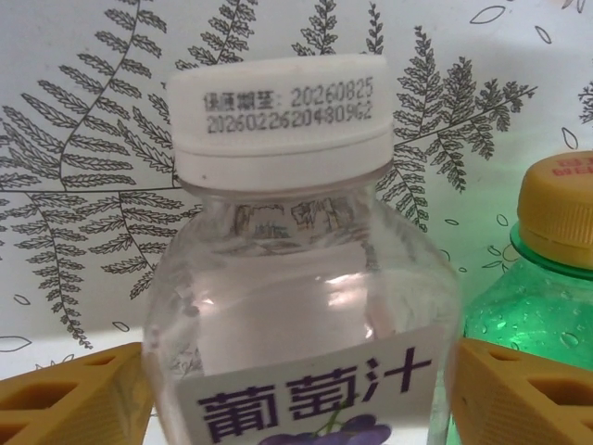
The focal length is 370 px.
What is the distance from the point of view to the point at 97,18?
0.075 metres

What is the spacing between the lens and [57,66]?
77mm

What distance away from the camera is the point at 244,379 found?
6.2 cm

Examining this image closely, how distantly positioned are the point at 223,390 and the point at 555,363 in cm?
6.7

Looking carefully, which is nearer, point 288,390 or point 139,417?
point 288,390

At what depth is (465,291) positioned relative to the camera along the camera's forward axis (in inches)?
4.94

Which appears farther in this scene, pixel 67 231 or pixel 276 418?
pixel 67 231

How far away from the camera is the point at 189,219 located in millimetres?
96

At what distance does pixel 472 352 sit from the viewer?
0.081 metres

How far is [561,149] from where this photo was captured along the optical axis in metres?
0.111

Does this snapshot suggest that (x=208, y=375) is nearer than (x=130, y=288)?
Yes

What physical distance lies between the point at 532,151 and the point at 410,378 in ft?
0.267

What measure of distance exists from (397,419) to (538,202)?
5.5 centimetres

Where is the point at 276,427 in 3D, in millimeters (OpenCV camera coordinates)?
(-3, 37, 66)

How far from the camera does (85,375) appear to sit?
74 mm

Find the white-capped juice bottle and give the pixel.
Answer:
[287, 278]

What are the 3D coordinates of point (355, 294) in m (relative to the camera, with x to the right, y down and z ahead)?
(0.011, 0.013, 0.066)
